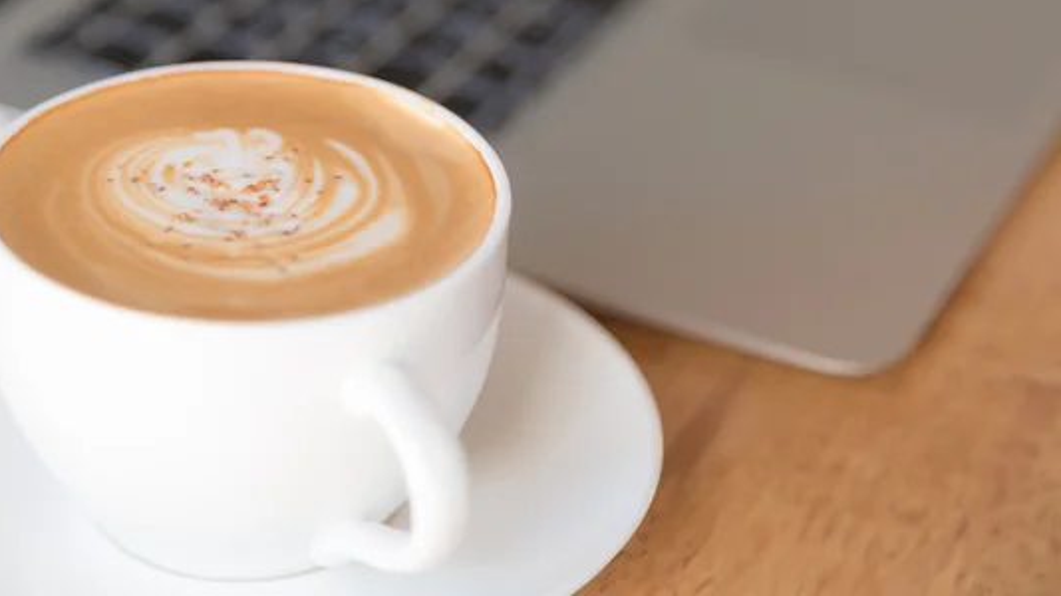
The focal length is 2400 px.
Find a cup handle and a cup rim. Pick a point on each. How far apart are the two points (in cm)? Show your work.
Cup handle: at (420, 473), depth ≈ 42.3 cm
Cup rim: at (239, 322), depth ≈ 42.5 cm
Gap across the image ≈ 4.2 cm
Depth gap = 42.5 - 42.3 = 0.2 cm
Total distance = √(gap across the image² + depth gap²) = √(4.2² + 0.2²) = 4.2 cm
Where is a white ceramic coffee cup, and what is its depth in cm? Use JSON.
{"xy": [251, 402], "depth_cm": 43.0}
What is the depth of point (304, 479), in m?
0.443
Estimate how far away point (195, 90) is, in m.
0.501
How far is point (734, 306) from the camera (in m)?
0.556
